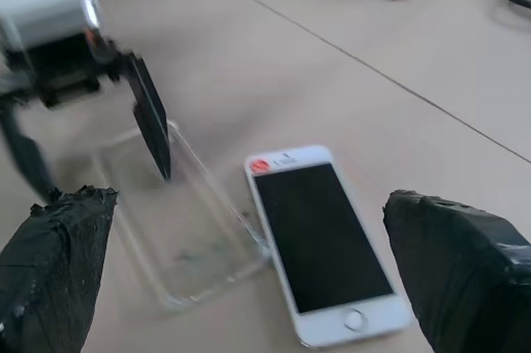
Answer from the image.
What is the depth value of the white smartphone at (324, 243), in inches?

8.6 in or so.

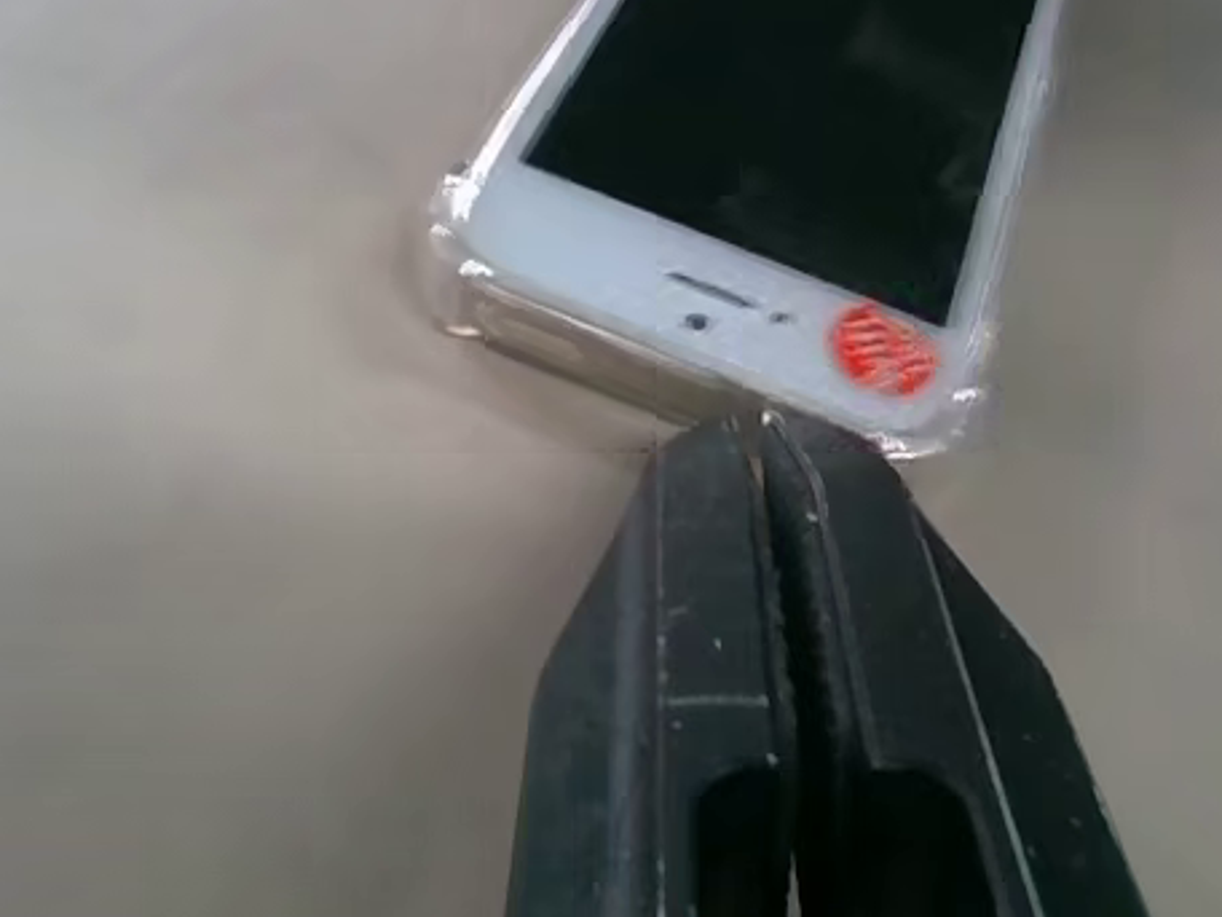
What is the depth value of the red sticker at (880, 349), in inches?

4.3 in or so.

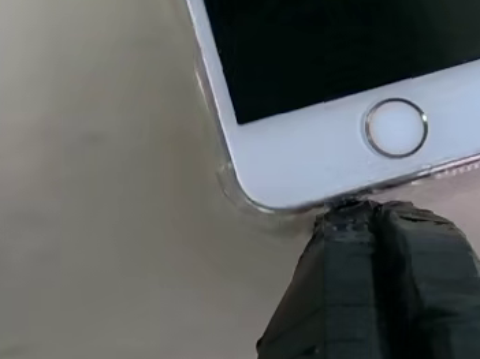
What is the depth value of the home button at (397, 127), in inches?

3.9 in or so.

